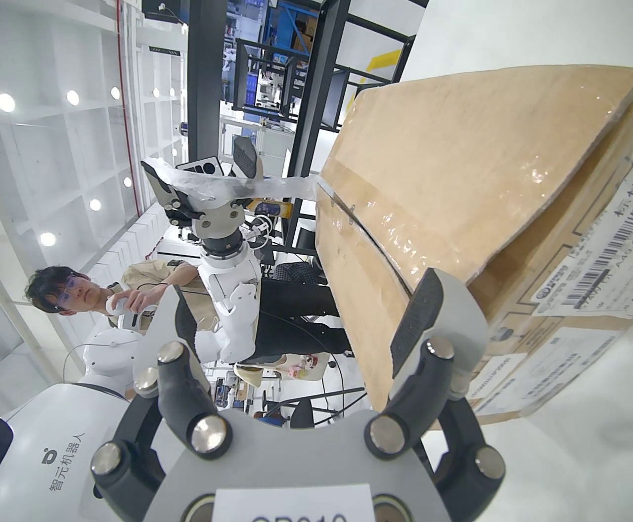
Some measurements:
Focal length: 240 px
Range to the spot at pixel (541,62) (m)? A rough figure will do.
0.23 meters.

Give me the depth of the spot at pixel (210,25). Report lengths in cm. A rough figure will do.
57 centimeters.

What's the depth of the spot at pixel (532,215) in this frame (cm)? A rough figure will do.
10 centimeters.

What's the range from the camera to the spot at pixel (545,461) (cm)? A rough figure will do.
20 centimeters.

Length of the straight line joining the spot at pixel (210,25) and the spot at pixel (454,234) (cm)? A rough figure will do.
80 centimeters.

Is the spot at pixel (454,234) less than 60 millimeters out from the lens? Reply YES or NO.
NO.

